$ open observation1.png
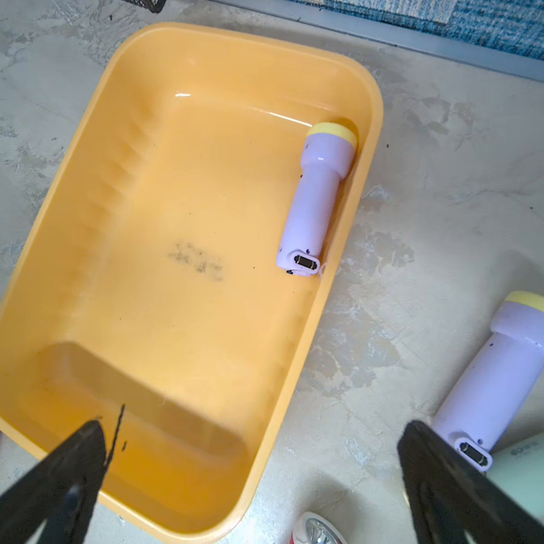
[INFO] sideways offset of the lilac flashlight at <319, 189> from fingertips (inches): right by 2
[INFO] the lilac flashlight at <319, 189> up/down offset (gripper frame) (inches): up by 1
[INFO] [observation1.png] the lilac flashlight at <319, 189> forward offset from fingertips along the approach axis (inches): 8
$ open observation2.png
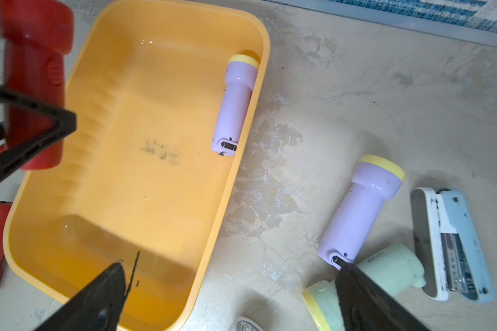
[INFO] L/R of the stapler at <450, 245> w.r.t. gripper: right
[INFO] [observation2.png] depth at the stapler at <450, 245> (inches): 9
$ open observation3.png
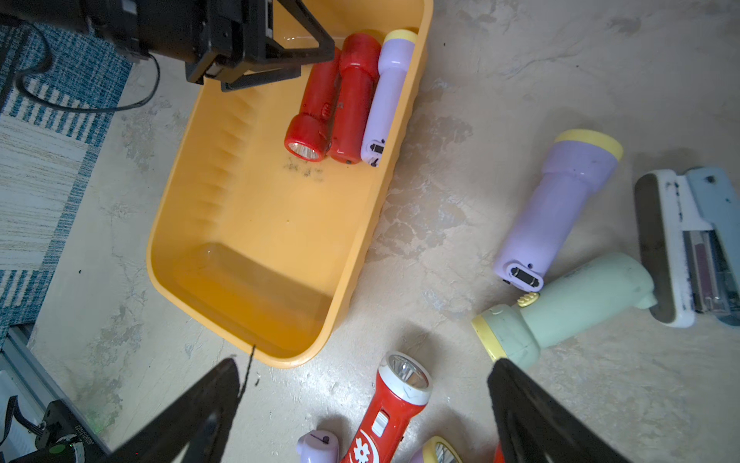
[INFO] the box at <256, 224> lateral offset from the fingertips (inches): left by 6
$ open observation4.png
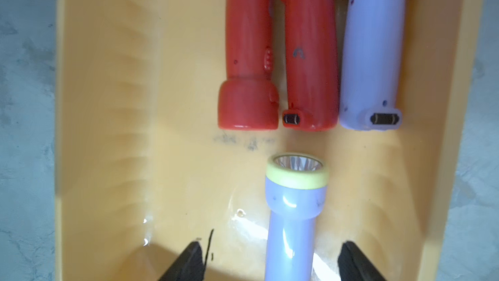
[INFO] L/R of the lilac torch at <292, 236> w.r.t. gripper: right
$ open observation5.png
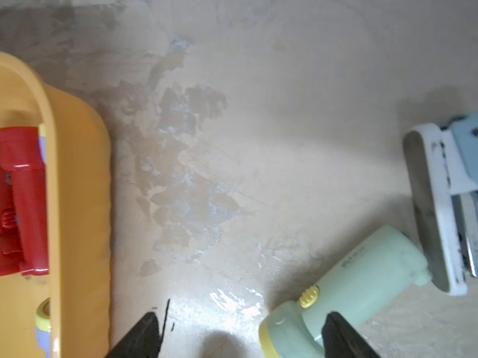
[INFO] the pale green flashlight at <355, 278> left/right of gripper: right
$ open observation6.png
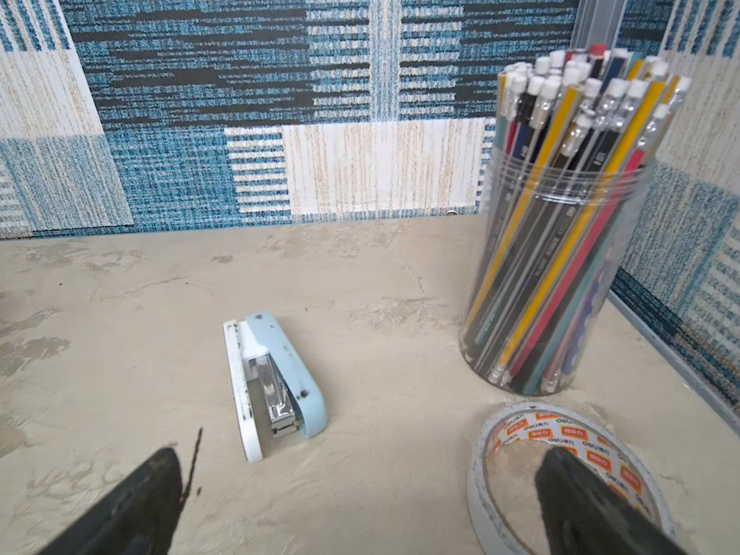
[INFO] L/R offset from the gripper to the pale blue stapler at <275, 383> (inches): left by 2
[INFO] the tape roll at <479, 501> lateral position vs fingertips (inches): right by 2
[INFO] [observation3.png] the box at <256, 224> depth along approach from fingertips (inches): 10
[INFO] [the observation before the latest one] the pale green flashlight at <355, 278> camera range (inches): 6
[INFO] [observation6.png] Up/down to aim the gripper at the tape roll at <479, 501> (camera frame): down
